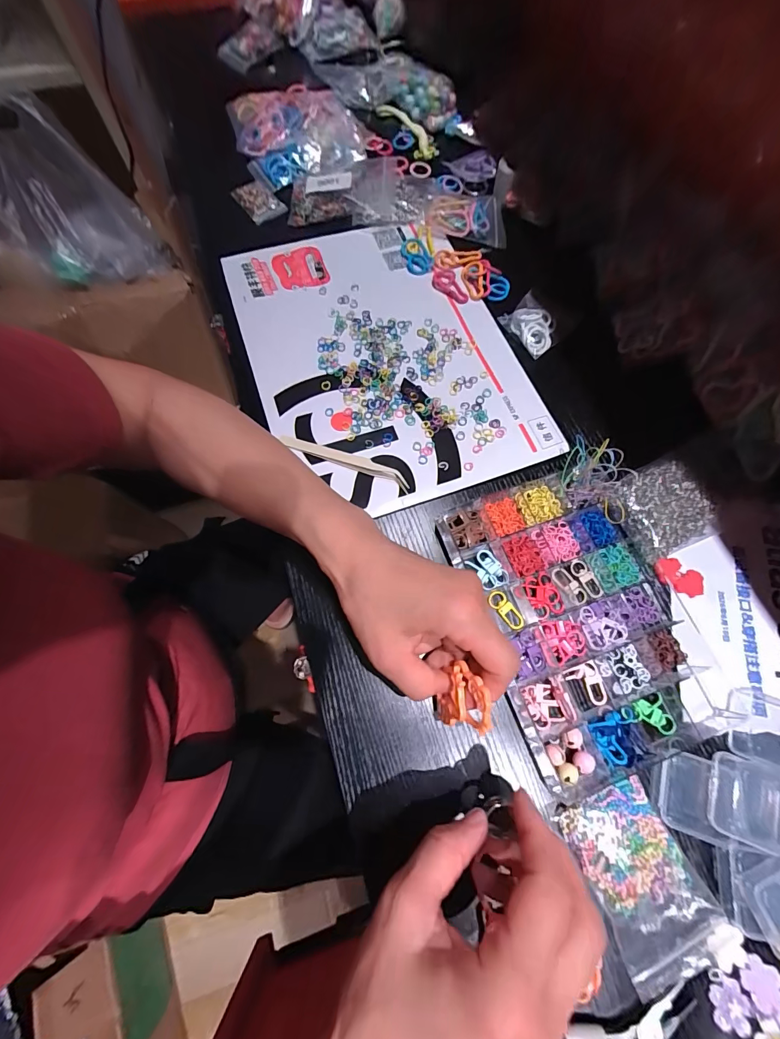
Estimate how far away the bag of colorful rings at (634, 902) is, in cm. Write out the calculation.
Edge pixels: (599, 791), (691, 976)
True size ≈ 12.6 cm
Size in pixels = √((691 − 599)² + (976 − 791)²) = 207 px
Focal length ≈ 400 px
Depth = focal length × true size ÷ size in pixels = 400 × 12.6 ÷ 207 = 24.3 cm
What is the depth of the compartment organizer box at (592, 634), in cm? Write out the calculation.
Edge pixels: (513, 487), (633, 769)
True size ≈ 23.0 cm
Size in pixels = √((633 − 513)² + (769 − 487)²) = 306 px
Depth = focal length × true size ÷ size in pixels = 400 × 23.0 ÷ 306 = 30.1 cm
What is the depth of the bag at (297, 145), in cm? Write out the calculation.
Edge pixels: (237, 149), (353, 114)
True size ≈ 14.9 cm
Size in pixels = √((353 − 237)² + (149 − 114)²) = 121 px
Depth = focal length × true size ÷ size in pixels = 400 × 14.9 ÷ 121 = 49.3 cm
